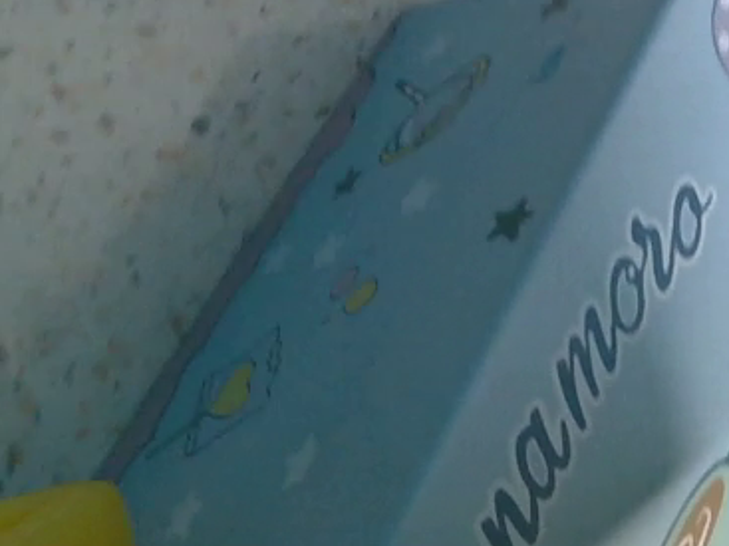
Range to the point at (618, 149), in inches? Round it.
3 in
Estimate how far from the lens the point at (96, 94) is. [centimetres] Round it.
13 cm
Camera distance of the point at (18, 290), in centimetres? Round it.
13 cm
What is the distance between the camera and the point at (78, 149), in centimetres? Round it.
13 cm
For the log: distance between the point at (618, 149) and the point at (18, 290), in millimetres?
93 mm
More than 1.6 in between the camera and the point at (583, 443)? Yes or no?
yes
